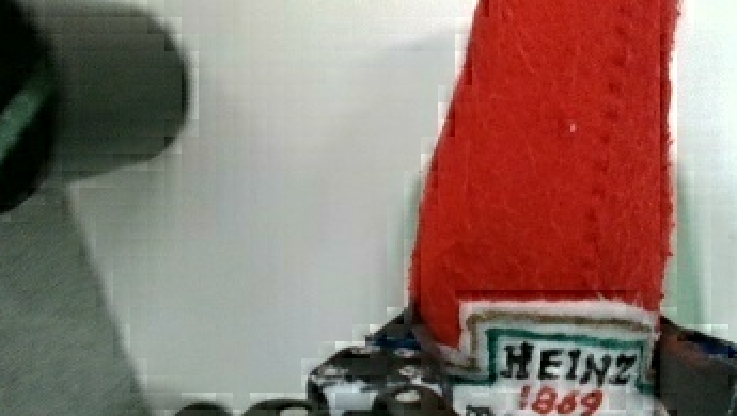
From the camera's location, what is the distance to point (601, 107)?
135 mm

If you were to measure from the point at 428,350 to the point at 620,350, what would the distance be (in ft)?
0.138

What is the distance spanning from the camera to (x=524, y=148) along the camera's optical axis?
13.6 centimetres

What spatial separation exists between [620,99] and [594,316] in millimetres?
46

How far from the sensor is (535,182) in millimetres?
136

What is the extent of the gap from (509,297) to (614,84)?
4.9 cm

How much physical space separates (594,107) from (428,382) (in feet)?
0.216

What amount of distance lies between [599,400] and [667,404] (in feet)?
0.064

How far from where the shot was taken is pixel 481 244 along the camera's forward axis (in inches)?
5.44

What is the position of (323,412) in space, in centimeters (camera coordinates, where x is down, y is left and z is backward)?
(3.3, 0.7, -10.6)

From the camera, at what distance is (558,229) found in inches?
5.34

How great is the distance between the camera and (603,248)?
5.34 inches

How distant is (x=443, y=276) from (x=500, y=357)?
2.1 centimetres

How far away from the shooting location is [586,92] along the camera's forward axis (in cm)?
13.5

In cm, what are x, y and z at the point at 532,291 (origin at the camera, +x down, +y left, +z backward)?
(1.7, -3.4, -13.7)

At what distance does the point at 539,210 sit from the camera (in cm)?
13.6

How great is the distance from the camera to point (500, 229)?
137 millimetres

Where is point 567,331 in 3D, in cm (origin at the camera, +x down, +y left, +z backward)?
(2.6, -4.2, -13.7)
